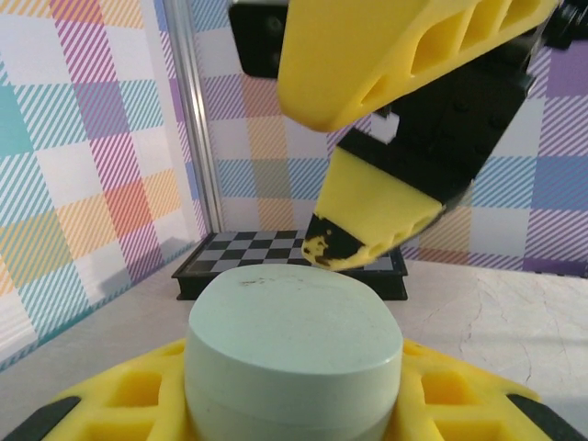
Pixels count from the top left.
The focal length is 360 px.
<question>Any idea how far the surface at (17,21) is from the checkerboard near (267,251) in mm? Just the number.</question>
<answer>482</answer>
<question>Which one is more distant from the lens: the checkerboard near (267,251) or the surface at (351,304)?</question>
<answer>checkerboard near (267,251)</answer>
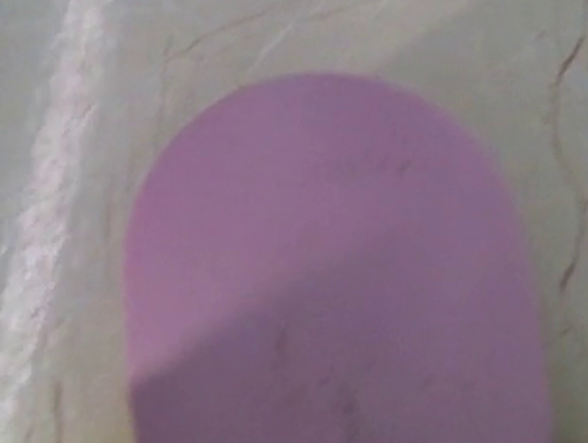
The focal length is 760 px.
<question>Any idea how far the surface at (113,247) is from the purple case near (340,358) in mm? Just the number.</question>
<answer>41</answer>
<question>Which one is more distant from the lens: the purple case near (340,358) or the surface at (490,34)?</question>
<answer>surface at (490,34)</answer>
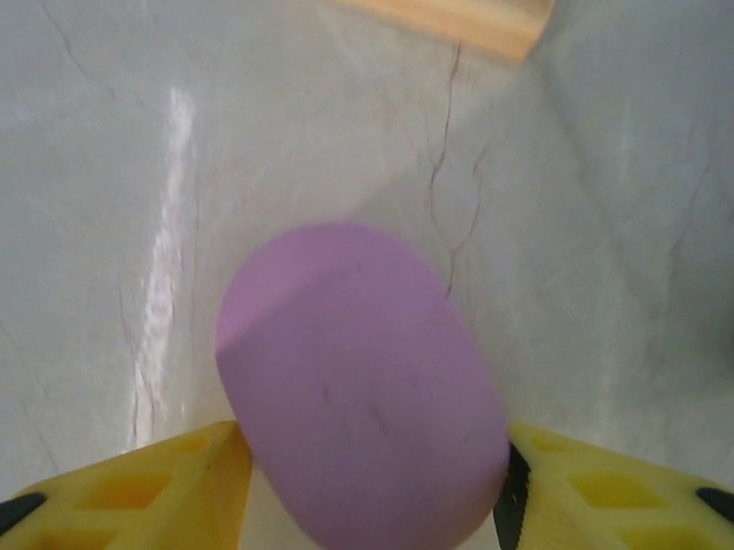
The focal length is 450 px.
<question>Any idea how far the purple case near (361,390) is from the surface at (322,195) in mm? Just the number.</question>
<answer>45</answer>
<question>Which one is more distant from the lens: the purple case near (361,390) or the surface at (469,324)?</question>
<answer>surface at (469,324)</answer>
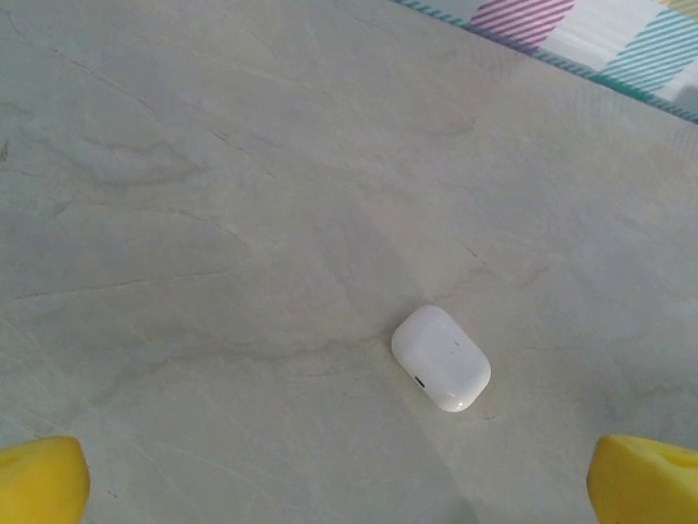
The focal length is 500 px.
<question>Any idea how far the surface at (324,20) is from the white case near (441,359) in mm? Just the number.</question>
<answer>294</answer>
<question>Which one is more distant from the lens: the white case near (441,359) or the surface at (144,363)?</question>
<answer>white case near (441,359)</answer>
